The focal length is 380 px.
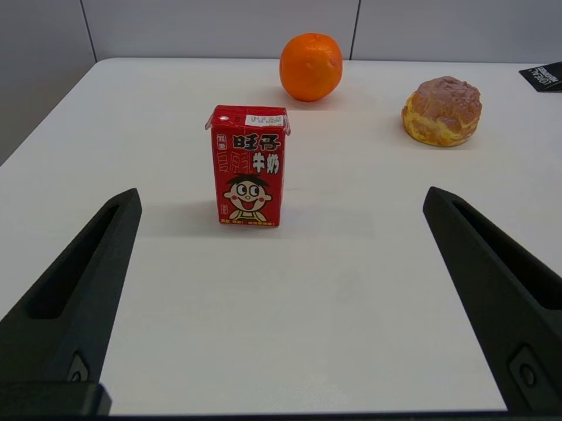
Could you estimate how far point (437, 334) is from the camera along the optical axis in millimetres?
231

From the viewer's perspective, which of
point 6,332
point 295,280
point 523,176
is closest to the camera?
point 6,332

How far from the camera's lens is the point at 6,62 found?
576mm

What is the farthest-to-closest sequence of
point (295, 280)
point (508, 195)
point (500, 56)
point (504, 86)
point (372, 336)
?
point (500, 56) > point (504, 86) > point (508, 195) > point (295, 280) > point (372, 336)

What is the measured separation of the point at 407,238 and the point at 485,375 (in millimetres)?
108

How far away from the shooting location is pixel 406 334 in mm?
230

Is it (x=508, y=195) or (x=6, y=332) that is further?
(x=508, y=195)

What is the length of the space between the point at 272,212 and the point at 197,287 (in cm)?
8.0

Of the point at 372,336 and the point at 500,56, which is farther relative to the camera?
the point at 500,56

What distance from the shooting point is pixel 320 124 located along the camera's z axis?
433 mm

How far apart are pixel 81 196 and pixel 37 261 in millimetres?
74

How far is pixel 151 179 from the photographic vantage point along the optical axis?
339 millimetres

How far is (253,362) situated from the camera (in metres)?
0.21

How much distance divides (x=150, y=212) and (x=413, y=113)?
28.4 centimetres

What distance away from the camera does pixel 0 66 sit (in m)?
0.58

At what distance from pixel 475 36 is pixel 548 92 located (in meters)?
0.14

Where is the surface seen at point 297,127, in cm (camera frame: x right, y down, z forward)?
(1.8, -9.3, 42.6)

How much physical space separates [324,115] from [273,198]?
8.29 inches

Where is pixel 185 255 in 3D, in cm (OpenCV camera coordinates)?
(-6.9, 3.3, 26.9)

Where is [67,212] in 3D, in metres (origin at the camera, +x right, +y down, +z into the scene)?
(-0.175, 0.002, 0.299)

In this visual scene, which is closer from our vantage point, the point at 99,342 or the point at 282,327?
the point at 99,342

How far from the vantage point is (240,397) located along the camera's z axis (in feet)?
0.64

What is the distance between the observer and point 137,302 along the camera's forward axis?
236mm
